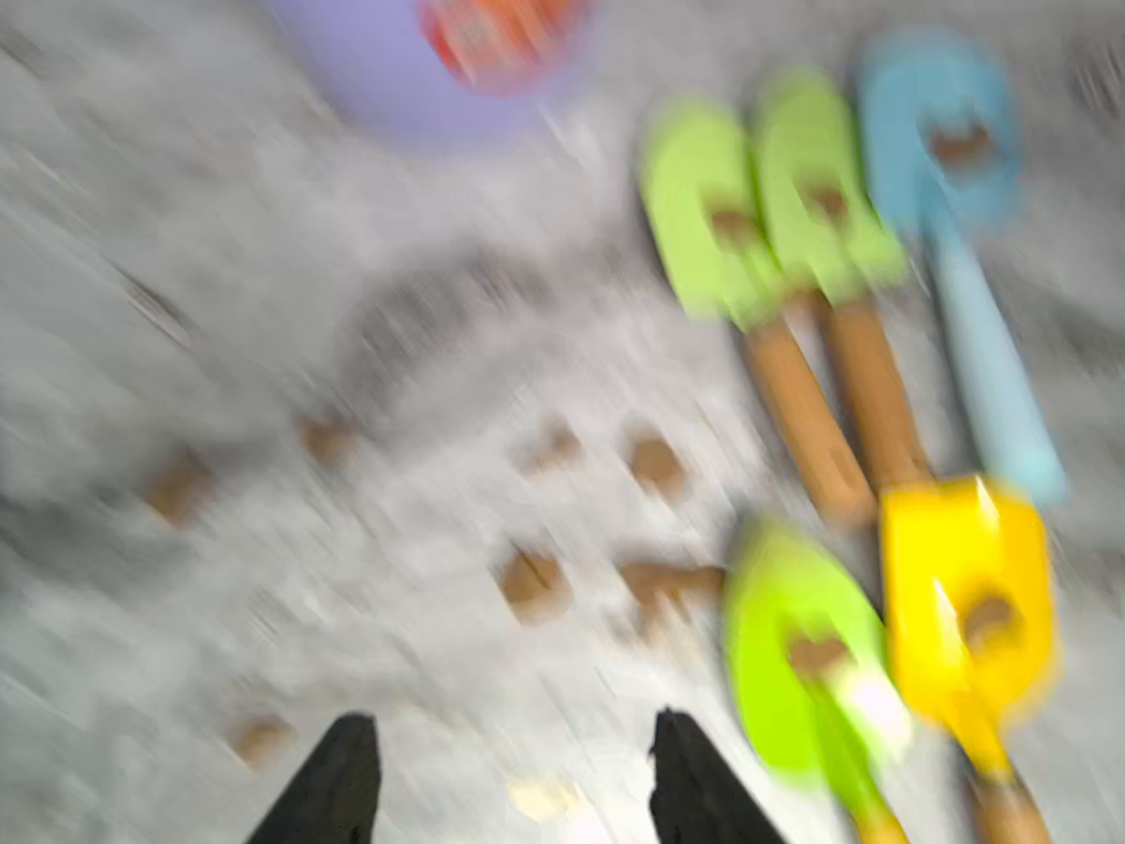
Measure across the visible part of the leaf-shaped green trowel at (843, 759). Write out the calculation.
True size ≈ 5.7 cm
Edges: (782, 778), (908, 739)
Size in pixels = √((908 - 782)² + (778 - 739)²) = 132 px
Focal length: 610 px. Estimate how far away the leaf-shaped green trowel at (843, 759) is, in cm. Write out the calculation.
Depth = focal length × true size / size in pixels = 610 × 5.7 / 132 = 26.3 cm
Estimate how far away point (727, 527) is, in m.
0.274
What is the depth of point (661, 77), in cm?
31.2
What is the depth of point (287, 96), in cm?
31.6
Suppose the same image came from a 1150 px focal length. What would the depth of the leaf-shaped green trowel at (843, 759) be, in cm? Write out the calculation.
Depth = focal length × true size / size in pixels = 1150 × 5.7 / 132 = 49.7 cm
